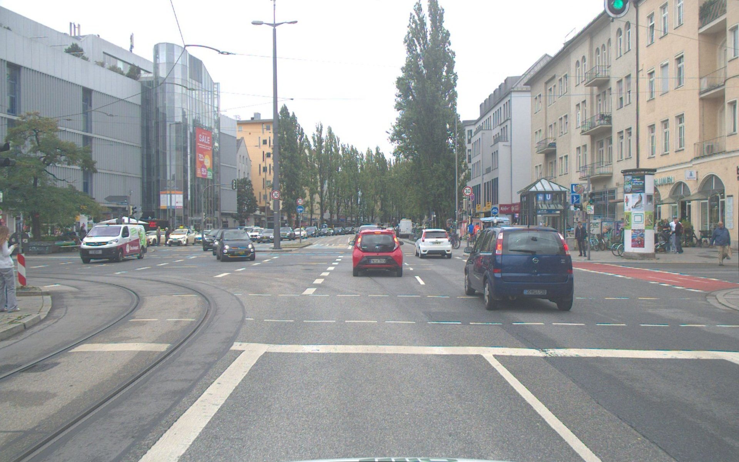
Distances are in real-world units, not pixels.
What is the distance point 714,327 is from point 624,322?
1.40m

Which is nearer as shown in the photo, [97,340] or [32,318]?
[97,340]

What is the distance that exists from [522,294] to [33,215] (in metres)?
43.0

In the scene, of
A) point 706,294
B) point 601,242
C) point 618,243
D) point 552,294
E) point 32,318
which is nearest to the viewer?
point 32,318

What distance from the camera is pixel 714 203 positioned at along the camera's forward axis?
1409 inches

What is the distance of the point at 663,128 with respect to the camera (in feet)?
141

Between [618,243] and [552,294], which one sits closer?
[552,294]

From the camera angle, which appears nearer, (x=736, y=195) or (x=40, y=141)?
(x=736, y=195)

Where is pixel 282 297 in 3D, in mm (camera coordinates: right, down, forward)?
(-2110, 1509, 14108)

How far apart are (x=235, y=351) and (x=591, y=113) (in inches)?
2129

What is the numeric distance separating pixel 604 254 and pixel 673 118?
14.0 meters

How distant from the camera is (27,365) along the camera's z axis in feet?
23.0

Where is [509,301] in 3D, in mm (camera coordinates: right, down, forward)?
(2924, 1543, 13611)

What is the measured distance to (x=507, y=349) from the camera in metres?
8.02

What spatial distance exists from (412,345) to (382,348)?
1.71 ft

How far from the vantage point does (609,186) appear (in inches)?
2048

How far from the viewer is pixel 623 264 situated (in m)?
26.2

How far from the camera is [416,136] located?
3145 inches

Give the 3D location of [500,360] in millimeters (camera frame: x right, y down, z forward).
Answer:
(1486, 1502, 7375)

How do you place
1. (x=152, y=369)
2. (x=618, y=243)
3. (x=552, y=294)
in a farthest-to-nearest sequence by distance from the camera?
(x=618, y=243) → (x=552, y=294) → (x=152, y=369)

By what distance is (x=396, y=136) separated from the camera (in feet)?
261

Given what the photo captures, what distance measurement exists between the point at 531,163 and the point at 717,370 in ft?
233

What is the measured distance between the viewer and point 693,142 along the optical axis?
38.8 meters
